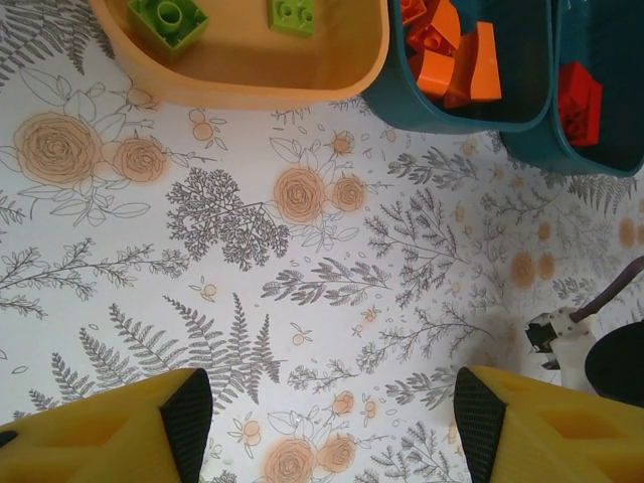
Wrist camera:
- To grab the lime green lego located at (289, 15), do I steer left or right?
= left
- Can you tell me the distance from the gripper's fingers to the teal tray located at (521, 22)? I need it in inches. Number only.
= 14.2
- Find the gripper displacement, left-right and up-down in the camera view, that aligns it with the shallow orange plastic tray located at (245, 65). I need it in inches. Number only. Count right and up as positive.
= [-2.2, +2.5]
- How much up-down offset separates the lime green lego located at (289, 15) from the TCP's approach line in the tool frame? I need it in inches. Number only. Use signs: + is up.
= +3.7
- Give me the depth of the lime green lego located at (289, 15). I need it in inches. Number only.
= 10.5
